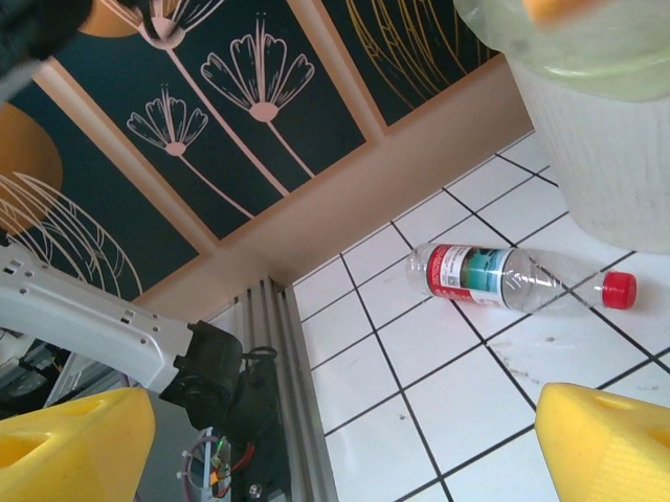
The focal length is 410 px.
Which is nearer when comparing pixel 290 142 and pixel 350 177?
pixel 290 142

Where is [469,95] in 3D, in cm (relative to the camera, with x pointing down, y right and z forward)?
(-27.0, 22.8, 69.5)

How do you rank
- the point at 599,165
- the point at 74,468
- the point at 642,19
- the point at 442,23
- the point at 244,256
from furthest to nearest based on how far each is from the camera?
the point at 244,256, the point at 442,23, the point at 599,165, the point at 642,19, the point at 74,468

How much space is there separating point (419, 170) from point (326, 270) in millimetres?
246

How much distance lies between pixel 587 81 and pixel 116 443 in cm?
35.0

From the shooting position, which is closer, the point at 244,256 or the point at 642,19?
the point at 642,19

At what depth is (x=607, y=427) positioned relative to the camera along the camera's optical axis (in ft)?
0.228

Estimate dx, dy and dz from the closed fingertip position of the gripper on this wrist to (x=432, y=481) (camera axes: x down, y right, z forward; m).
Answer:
(0.160, 0.082, 0.259)

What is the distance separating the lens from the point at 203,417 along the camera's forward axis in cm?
43.2

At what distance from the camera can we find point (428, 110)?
2.276 ft

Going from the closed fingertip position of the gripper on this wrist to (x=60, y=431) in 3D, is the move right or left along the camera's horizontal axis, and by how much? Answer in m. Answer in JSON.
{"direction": "left", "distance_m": 0.049}

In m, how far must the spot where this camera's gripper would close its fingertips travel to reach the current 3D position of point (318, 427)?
0.400

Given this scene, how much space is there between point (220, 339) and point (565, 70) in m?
0.403

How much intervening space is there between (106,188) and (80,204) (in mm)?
50

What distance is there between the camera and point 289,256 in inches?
30.17

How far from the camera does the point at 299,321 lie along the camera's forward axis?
2.041ft

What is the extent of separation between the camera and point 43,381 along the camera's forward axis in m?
1.137

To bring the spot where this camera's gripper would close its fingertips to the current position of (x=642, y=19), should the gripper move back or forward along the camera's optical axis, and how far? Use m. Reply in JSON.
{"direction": "forward", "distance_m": 0.153}

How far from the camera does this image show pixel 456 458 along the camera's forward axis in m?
0.355

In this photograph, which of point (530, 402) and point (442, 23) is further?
point (442, 23)

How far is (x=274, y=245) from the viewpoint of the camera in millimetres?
749

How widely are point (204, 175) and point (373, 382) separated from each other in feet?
1.390

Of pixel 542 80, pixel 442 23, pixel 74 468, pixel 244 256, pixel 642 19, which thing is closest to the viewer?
pixel 74 468

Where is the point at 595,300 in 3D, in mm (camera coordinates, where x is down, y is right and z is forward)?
(43, 249, 392)

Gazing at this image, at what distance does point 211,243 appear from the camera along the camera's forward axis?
0.723 metres

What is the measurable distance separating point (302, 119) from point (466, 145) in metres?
0.295

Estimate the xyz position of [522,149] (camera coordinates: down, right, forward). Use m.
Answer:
(-0.165, 0.292, 0.637)
